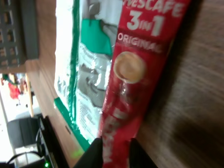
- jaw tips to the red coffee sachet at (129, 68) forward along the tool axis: 0.3 in
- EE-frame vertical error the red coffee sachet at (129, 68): up by 1.8 in
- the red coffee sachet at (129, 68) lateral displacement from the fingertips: right by 0.3 in
